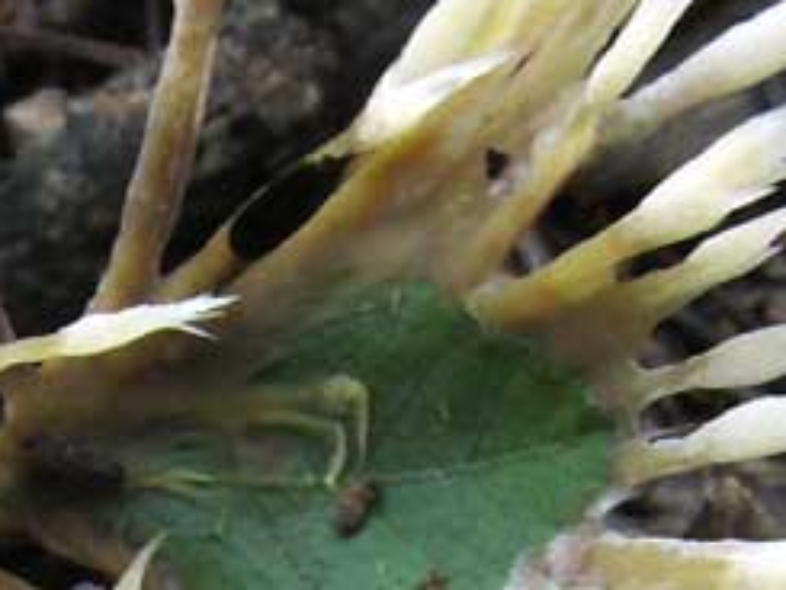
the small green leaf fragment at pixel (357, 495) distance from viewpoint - 106 millimetres
